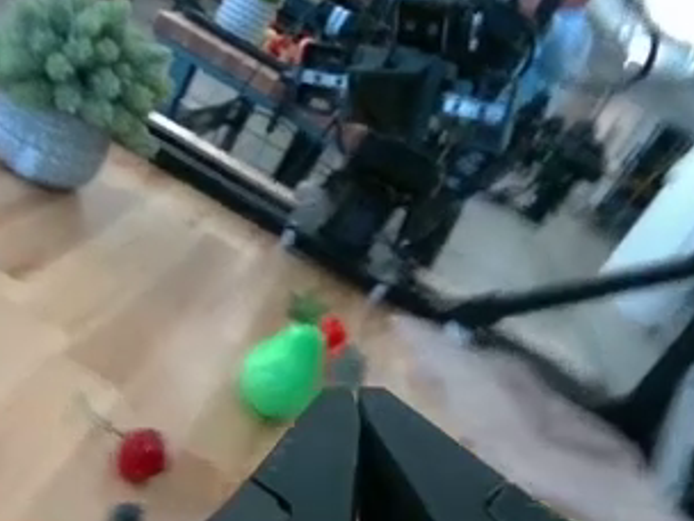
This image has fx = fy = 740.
Say the depth of the spot at (407, 295). Measure in cm. Just the number. 79.8
Estimate the distance from the camera to the spot at (220, 357). Measure in cm. Just the number. 49.7
Which is closer to where the photo was taken from, the spot at (21, 74) or the spot at (76, 325)? spot at (76, 325)
Depth estimate for the spot at (117, 391), please. Measure in cm. Just the number. 40.3
Length of the straight line joining the spot at (407, 295) and the spot at (76, 325), in cm? Just the number. 42.7
